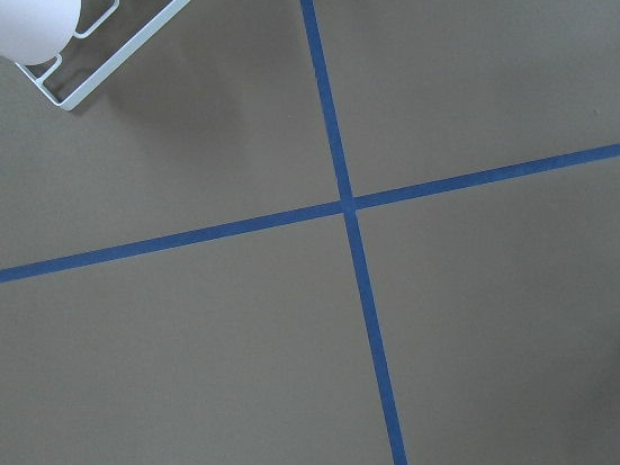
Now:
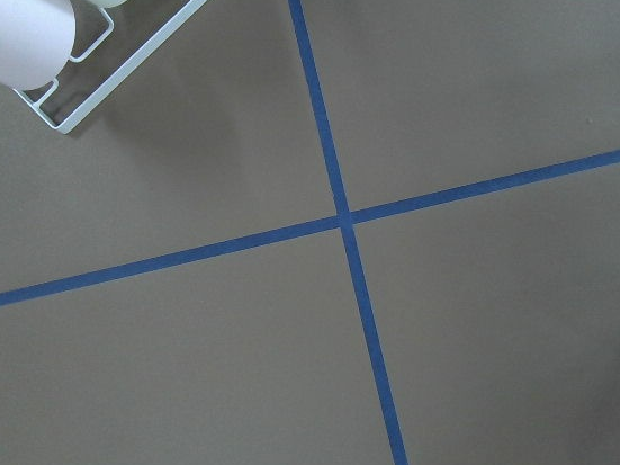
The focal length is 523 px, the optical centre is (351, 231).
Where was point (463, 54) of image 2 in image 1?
[471, 41]
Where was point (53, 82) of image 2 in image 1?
[56, 58]
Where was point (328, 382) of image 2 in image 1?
[326, 367]
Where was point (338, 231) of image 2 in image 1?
[340, 216]
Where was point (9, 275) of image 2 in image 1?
[9, 252]
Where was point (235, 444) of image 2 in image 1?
[233, 426]
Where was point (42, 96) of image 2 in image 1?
[45, 72]
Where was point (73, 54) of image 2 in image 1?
[78, 30]
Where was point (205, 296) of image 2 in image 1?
[205, 278]
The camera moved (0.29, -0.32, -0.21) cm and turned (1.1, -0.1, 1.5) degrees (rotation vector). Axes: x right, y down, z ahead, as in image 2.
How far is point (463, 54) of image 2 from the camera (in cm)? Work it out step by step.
Same point in image 1: (471, 41)
Lens distortion: small
With the camera's turn undone = (471, 41) rotated by (-1.1, 0.1, -1.5) degrees = (466, 49)
Shift in y = 49 - 54 = -5 px, too small to triangulate
Depth by eye ≈ 42.0 cm
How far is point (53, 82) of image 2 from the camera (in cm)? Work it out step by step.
Same point in image 1: (56, 58)
Lens distortion: small
With the camera's turn undone = (56, 58) rotated by (-1.1, 0.1, -1.5) degrees = (55, 77)
Shift in y = 77 - 82 = -5 px, too small to triangulate
Depth by eye ≈ 42.2 cm
